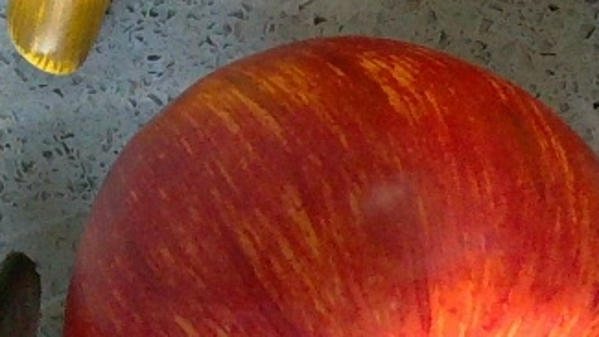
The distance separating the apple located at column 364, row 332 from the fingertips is 1.4 in.
